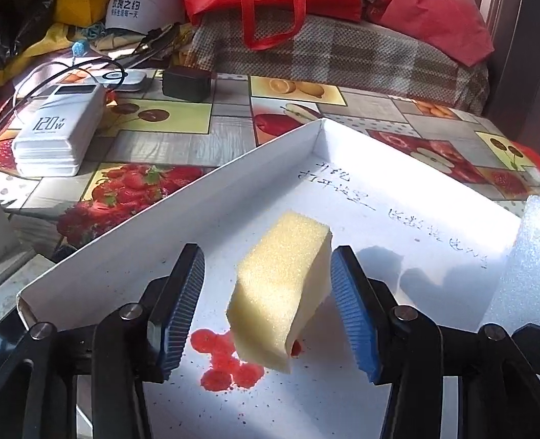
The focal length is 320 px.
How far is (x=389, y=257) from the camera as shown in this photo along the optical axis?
0.737ft

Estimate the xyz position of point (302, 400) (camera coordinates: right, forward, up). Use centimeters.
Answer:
(1.6, 13.7, -9.0)

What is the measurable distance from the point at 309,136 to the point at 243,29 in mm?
382

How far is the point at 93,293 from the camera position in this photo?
14.2 cm

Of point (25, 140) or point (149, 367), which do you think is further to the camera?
point (25, 140)

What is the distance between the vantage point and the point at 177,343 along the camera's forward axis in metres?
0.081

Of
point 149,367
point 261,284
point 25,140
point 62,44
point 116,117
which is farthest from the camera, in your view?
point 62,44

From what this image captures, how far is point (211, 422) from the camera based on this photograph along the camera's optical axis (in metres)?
0.122

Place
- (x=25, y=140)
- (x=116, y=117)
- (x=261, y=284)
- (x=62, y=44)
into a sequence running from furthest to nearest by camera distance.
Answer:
(x=62, y=44) > (x=116, y=117) > (x=25, y=140) > (x=261, y=284)

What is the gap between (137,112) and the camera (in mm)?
355

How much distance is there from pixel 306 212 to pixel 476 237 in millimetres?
169

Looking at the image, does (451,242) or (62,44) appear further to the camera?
(62,44)

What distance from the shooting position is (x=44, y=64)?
1.751ft

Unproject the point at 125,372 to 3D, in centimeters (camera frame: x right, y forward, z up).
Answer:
(-3.1, 5.8, -3.5)

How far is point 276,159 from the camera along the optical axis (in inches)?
10.05

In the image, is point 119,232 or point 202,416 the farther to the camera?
point 119,232

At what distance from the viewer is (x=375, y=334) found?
0.073 metres

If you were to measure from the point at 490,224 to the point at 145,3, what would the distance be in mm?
763

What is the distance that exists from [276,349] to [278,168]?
176 millimetres

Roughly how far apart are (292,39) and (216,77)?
21.8 cm

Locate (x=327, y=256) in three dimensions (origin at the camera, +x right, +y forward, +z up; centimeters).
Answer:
(2.5, 13.9, -1.7)

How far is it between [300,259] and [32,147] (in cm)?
25.2

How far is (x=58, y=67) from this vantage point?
20.97 inches
